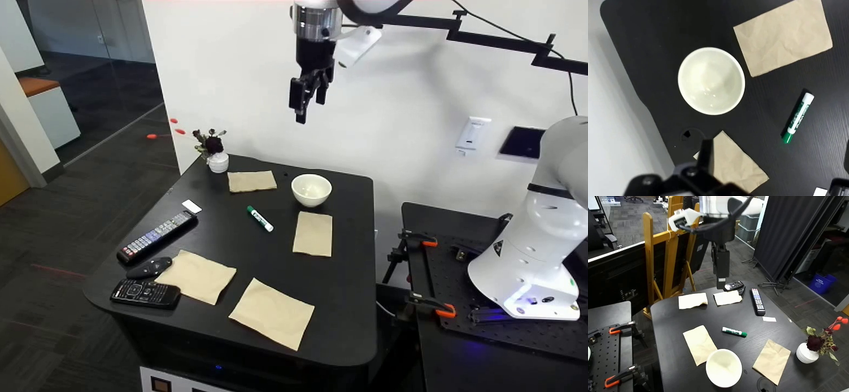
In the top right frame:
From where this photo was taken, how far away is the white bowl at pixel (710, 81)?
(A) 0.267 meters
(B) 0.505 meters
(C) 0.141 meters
B
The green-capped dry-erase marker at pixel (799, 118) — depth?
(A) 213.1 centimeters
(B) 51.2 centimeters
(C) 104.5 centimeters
B
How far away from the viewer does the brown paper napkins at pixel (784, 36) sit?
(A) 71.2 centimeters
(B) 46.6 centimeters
B
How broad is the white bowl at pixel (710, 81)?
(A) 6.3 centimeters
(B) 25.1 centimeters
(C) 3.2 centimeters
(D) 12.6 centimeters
D
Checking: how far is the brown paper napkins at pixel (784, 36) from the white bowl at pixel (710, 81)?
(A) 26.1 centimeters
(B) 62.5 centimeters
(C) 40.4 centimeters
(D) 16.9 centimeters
D
